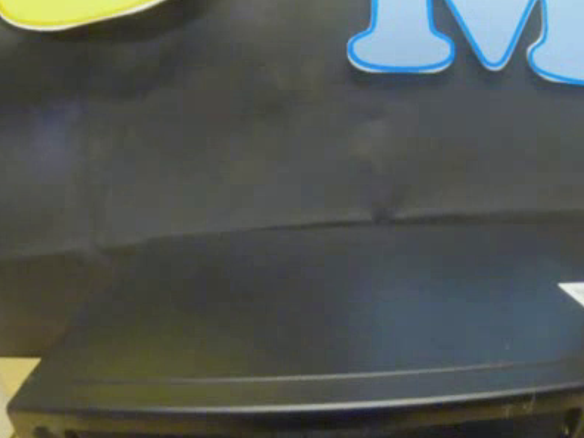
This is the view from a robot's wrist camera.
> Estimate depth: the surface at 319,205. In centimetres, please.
49.1 centimetres
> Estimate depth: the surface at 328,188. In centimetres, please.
48.7 centimetres
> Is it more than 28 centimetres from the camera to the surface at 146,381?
no
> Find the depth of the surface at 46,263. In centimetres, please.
50.8 centimetres
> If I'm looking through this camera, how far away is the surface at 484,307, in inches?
9.2 inches
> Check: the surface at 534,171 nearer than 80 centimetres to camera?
yes
